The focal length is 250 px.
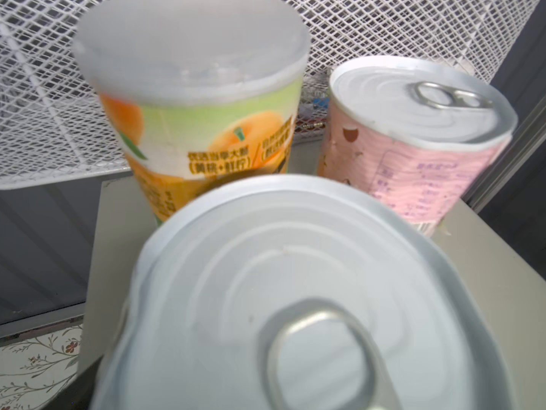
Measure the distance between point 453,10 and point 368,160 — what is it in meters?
0.14

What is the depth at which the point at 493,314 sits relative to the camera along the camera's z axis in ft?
0.39

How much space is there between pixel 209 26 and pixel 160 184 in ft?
0.17

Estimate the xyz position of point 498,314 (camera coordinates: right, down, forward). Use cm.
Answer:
(10.2, 4.6, 11.7)

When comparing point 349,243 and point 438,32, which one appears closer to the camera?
point 349,243

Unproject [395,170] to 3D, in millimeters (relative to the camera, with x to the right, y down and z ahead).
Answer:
(48, -13, 99)

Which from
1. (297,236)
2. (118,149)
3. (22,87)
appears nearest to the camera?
(297,236)

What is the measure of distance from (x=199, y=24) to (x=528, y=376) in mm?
170

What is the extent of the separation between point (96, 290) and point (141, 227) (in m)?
0.03

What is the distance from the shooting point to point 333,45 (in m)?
0.15

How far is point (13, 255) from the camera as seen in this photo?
0.35 m

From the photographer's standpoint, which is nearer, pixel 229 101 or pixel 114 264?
pixel 229 101

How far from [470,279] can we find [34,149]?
0.790ft

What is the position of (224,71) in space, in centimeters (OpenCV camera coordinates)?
(-1.3, -3.2, 6.5)

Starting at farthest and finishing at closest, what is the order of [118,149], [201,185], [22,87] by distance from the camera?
1. [118,149]
2. [22,87]
3. [201,185]

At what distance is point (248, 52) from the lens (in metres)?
0.07

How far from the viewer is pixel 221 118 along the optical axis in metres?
0.07

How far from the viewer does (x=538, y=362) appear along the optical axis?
0.347 feet

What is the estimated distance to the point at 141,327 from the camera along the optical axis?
51 millimetres

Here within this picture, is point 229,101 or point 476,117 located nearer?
point 229,101

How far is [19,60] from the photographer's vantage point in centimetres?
11.1

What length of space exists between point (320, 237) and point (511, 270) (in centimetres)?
13.1

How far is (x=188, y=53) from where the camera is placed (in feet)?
0.21
